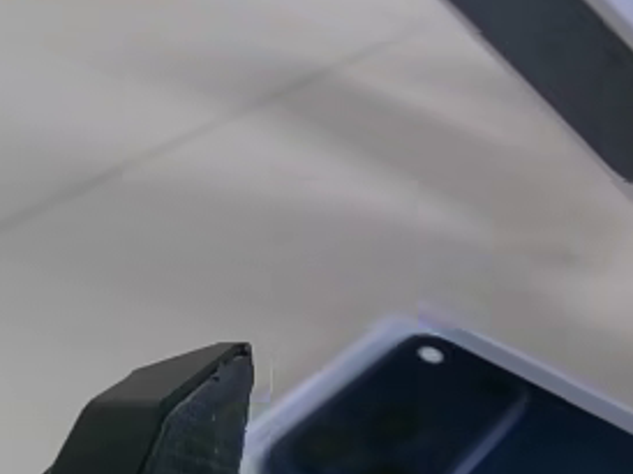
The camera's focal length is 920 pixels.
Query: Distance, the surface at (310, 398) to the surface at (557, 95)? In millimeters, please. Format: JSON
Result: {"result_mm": 145}
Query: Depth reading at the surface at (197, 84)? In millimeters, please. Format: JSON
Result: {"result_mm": 435}
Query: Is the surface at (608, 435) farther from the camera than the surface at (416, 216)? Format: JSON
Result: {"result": false}
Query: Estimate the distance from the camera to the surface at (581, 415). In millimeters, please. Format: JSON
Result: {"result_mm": 247}
